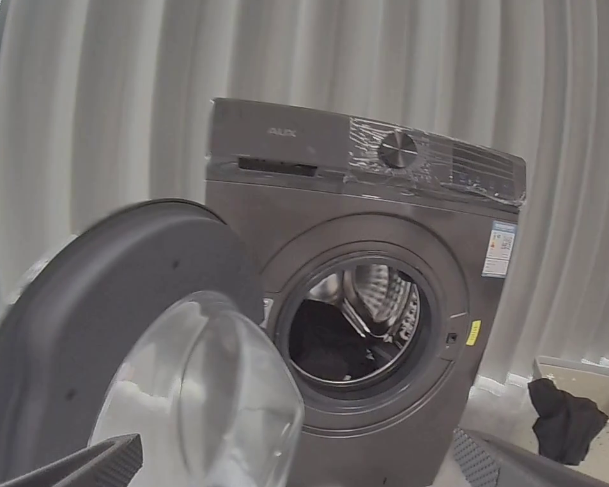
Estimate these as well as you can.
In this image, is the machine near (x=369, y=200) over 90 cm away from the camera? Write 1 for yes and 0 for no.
0
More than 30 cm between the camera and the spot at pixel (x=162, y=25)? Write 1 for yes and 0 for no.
1
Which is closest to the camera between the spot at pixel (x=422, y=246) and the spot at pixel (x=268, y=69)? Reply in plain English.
I'd say the spot at pixel (x=422, y=246).
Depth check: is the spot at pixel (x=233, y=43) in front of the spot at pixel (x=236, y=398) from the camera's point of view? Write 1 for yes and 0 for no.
0
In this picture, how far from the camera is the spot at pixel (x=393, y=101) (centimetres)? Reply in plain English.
About 96.4 cm.
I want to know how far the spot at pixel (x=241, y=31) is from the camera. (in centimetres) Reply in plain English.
Somewhere near 79.9 cm.
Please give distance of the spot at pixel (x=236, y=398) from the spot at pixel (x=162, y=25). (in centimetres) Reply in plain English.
Somewhere around 87.4 cm.
